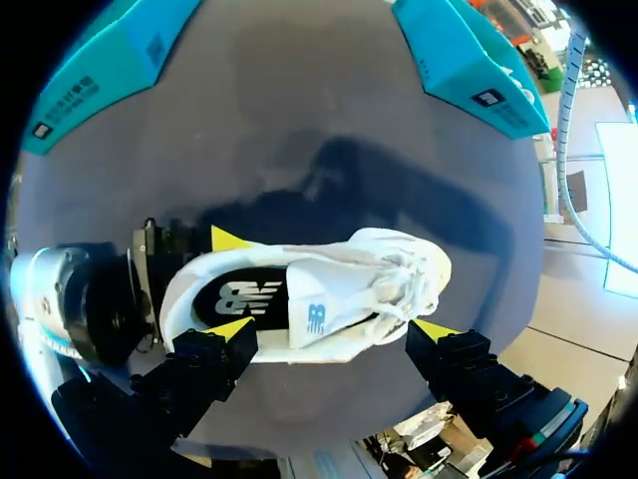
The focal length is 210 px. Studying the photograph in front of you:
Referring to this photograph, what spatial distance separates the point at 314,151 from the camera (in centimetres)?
21.5

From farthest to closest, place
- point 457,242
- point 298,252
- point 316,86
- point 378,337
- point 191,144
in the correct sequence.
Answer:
point 457,242, point 316,86, point 191,144, point 378,337, point 298,252

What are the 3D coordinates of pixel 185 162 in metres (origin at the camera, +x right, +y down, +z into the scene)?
(-0.157, -0.089, 0.172)

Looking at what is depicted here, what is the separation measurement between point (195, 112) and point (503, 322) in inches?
29.80

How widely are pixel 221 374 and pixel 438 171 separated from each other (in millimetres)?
331

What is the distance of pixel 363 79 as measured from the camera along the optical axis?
0.222m

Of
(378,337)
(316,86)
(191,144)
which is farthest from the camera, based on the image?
(316,86)

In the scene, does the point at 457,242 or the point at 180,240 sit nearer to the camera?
the point at 180,240

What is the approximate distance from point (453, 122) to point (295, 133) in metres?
0.277

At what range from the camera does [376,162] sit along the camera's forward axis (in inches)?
9.39

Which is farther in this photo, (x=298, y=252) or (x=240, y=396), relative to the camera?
(x=240, y=396)

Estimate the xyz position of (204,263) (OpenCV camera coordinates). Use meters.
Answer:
(-0.082, 0.012, 0.117)

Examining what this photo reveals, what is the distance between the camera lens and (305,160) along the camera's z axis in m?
0.213

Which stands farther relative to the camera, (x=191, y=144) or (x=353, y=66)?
(x=353, y=66)

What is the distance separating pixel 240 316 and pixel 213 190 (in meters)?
0.128

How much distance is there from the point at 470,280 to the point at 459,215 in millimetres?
124

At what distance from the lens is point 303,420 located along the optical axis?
24.3cm

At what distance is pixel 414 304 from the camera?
0.550 ft

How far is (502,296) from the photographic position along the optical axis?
0.377 metres

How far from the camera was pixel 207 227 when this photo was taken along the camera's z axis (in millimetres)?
188

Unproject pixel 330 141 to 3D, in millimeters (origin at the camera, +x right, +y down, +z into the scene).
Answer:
(-3, -118, 219)

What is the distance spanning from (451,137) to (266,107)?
0.286 m

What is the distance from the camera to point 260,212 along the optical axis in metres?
0.204
